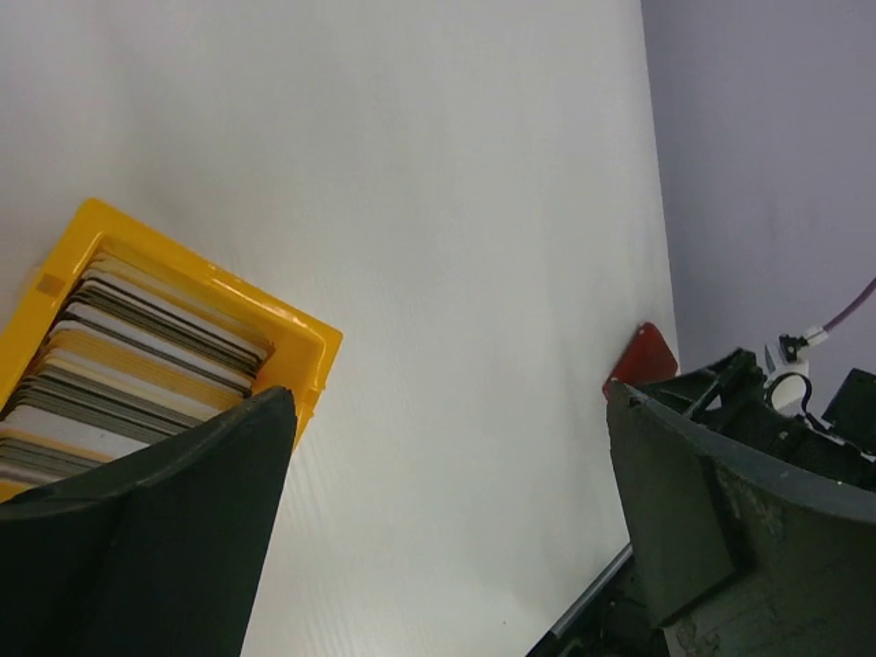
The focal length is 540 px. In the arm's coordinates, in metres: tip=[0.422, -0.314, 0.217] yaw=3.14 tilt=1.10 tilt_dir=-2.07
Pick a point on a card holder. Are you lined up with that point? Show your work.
Card holder: pixel (304, 353)
Spot straight below the gripper: (234, 374)
Offset right in the image ≈ 0.022 m
Offset up in the image ≈ 0.010 m
Image right, in the arm's axes = (cos(yaw), sin(yaw)) = (cos(3.14), sin(3.14)) = (-1.000, 0.002)
Image up, in the arm's axes = (-sin(yaw), cos(yaw)) = (-0.002, -1.000)
Move = offset right × image right + offset up × image up = 0.022 × (-1.000, 0.002) + 0.010 × (-0.002, -1.000) = (-0.022, -0.010) m
Goal = tip + move = (0.422, -0.314) + (-0.022, -0.010) = (0.400, -0.324) m
Distance to move = √((-0.022)² + (-0.010)²) = 0.024 m
Lined up (within 0.02 m)? 0.024 ≥ 0.02, so no
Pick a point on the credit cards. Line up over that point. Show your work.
Credit cards: pixel (137, 357)
Spot straight below the gripper: (234, 374)
Offset right in the image ≈ -0.044 m
Offset up in the image ≈ 0.009 m
Image right, in the arm's axes = (cos(yaw), sin(yaw)) = (cos(3.14), sin(3.14)) = (-1.000, 0.002)
Image up, in the arm's axes = (-sin(yaw), cos(yaw)) = (-0.002, -1.000)
Move = offset right × image right + offset up × image up = -0.044 × (-1.000, 0.002) + 0.009 × (-0.002, -1.000) = (0.044, -0.009) m
Goal = tip + move = (0.422, -0.314) + (0.044, -0.009) = (0.466, -0.323) m
Distance to move = √(0.044² + (-0.009)²) = 0.045 m
Already lined up (within 0.02 m)? 0.045 ≥ 0.02, so no
